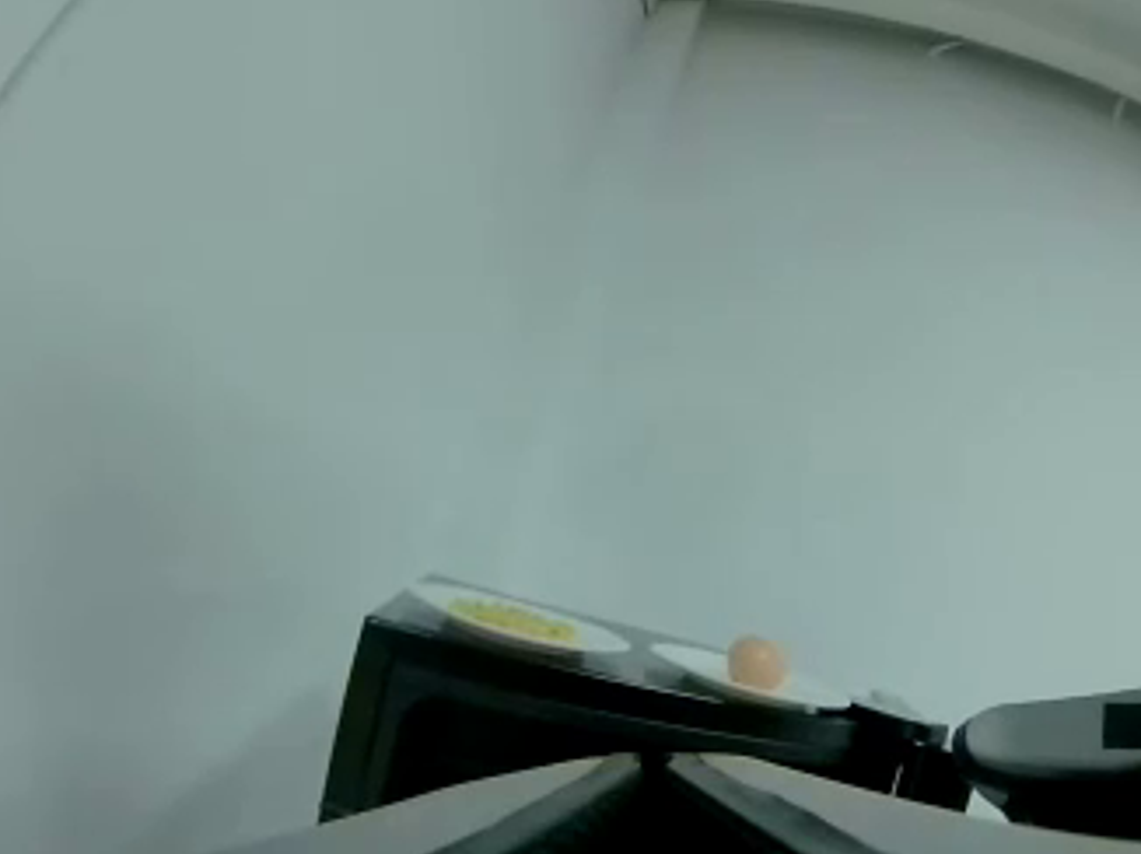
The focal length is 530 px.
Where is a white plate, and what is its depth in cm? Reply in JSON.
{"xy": [593, 642], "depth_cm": 35.3}
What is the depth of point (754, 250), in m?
1.103
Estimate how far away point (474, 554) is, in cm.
105.2
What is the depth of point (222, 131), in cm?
38.3
